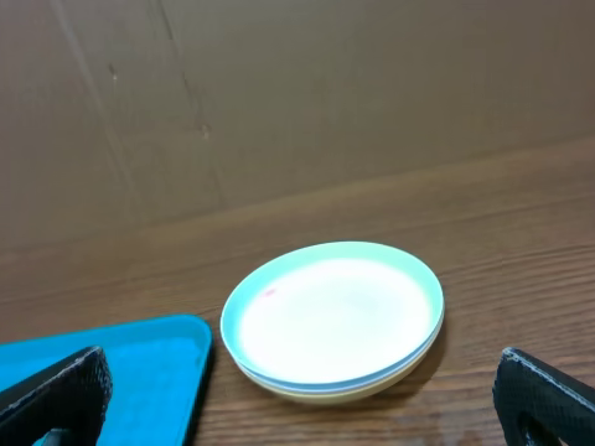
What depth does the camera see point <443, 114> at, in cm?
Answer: I'd say 56.6 centimetres.
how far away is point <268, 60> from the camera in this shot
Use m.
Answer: 0.535 metres, roughly.
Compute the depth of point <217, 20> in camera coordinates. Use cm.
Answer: Somewhere near 51.3 centimetres.
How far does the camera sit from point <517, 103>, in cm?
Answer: Looks like 55.8 centimetres.
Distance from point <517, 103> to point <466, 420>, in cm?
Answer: Estimated: 46.8 centimetres.
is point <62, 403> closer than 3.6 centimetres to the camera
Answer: No
